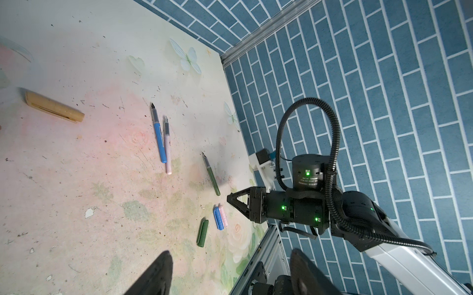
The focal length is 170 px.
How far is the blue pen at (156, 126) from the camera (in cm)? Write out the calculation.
Actual span ≈ 12.2 cm
Opposite edges: (152, 103), (164, 162)
Apparent span = sqrt((164 - 152)^2 + (162 - 103)^2) = 60 px
Distance = focal length * actual span / apparent span = 170 * 12.2 / 60 = 34.6 cm
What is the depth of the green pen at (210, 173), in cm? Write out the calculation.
Actual span ≈ 12.1 cm
Opposite edges: (203, 152), (218, 195)
Apparent span = sqrt((218 - 203)^2 + (195 - 152)^2) = 46 px
Distance = focal length * actual span / apparent span = 170 * 12.1 / 46 = 44.7 cm
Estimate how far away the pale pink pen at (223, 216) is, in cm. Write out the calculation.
Actual span ≈ 6.4 cm
Opposite edges: (220, 204), (226, 227)
Apparent span = sqrt((226 - 220)^2 + (227 - 204)^2) = 24 px
Distance = focal length * actual span / apparent span = 170 * 6.4 / 24 = 45.3 cm
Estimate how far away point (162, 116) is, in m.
0.378
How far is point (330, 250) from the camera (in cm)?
66.1
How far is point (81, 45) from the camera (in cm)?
27.6
